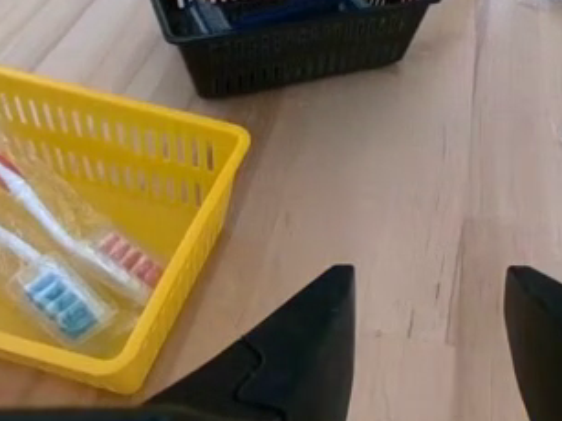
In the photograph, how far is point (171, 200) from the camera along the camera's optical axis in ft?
0.97

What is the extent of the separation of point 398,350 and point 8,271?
15.9cm

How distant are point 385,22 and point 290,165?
3.94 inches

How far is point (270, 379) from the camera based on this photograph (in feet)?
0.22

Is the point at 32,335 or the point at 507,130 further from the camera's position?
the point at 507,130

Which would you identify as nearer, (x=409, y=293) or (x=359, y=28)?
(x=409, y=293)

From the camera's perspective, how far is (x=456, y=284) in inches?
10.66

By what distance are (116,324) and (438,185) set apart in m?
0.17

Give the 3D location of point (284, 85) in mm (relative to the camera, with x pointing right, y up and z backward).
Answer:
(3, 75, -355)

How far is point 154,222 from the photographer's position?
0.958 ft

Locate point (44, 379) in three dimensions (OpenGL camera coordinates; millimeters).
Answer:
(-90, -66, -250)

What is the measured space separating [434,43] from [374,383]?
0.791 feet

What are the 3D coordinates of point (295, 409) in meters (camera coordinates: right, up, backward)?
(0.002, -0.022, -0.066)

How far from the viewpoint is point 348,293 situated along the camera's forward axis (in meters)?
0.10

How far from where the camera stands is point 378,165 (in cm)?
31.8

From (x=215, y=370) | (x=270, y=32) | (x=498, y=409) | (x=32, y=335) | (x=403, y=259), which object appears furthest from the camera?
(x=270, y=32)

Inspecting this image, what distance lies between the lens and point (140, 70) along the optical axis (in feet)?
1.20

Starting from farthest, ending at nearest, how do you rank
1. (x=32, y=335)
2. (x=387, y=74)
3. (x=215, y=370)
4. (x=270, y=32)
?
(x=387, y=74), (x=270, y=32), (x=32, y=335), (x=215, y=370)

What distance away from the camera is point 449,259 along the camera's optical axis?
280 millimetres

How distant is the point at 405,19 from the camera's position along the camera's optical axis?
332mm

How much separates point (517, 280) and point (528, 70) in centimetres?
31.7

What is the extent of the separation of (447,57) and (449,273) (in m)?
0.17

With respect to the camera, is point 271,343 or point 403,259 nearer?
point 271,343
